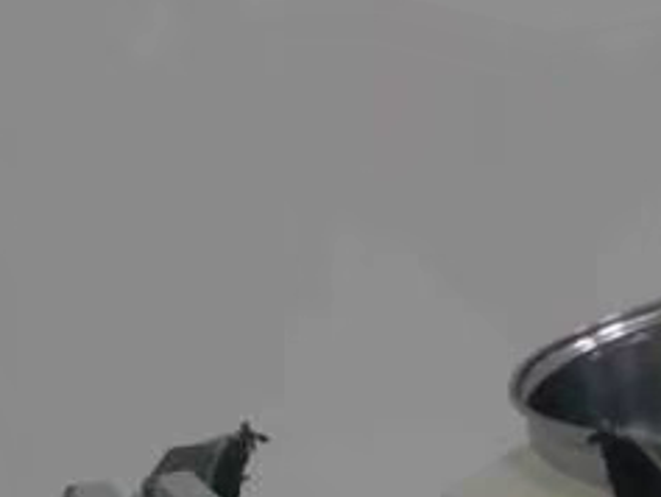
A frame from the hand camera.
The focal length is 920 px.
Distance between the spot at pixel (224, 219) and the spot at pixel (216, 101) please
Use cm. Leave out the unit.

8.6

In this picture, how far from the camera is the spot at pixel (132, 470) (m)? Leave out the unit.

0.710

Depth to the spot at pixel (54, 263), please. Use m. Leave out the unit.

0.688

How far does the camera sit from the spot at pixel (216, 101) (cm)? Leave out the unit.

68.0

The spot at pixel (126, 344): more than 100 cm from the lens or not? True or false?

false

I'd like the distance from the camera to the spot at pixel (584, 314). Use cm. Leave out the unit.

70.6

